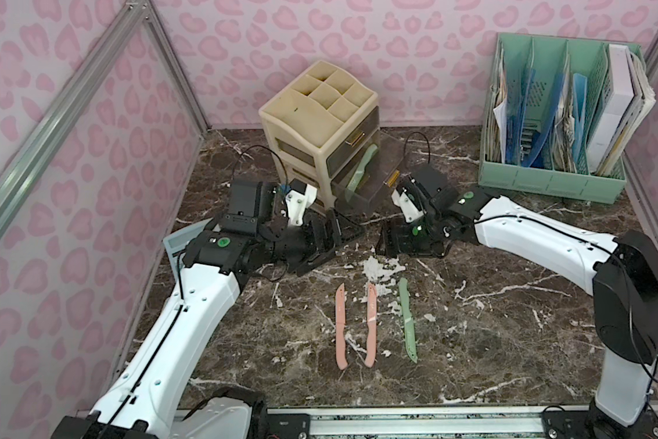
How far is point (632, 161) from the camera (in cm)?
121.3
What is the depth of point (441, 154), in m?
1.170
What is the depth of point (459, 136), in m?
1.213
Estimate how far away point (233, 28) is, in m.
1.042
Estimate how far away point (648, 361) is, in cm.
48.2
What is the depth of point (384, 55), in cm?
110.6
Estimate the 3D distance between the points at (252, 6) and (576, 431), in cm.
107.0
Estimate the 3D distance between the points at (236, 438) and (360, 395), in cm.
24.7
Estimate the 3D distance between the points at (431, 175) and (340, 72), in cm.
37.9
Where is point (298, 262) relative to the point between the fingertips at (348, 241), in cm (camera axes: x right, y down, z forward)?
-7.3, 2.0, -7.3
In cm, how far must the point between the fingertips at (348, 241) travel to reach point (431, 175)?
19.3
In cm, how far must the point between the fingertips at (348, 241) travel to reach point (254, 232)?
20.0
